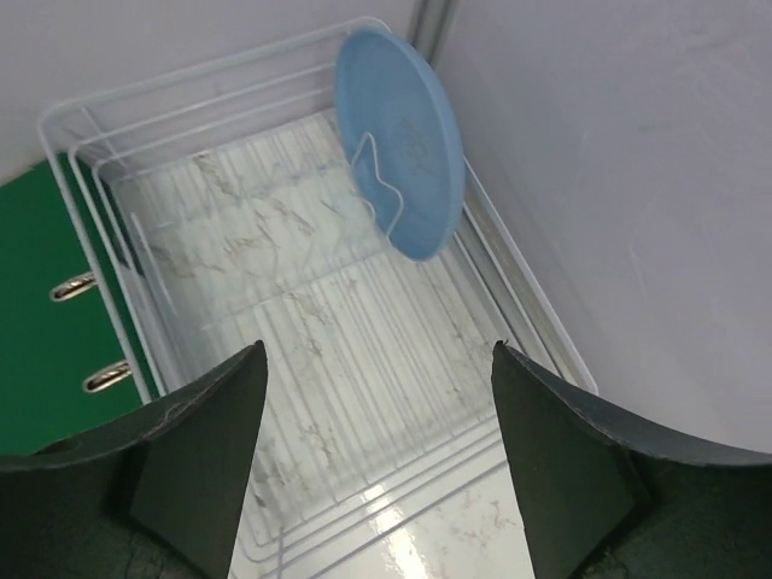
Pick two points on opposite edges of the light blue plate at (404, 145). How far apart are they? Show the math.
Real size ≈ 18.1 cm
Edge pixels: (367, 29), (436, 254)
Size in pixels = sqrt((436 - 367)^2 + (254 - 29)^2) = 235 px
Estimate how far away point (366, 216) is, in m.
0.506
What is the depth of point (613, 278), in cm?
41.1
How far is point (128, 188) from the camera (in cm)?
47.3
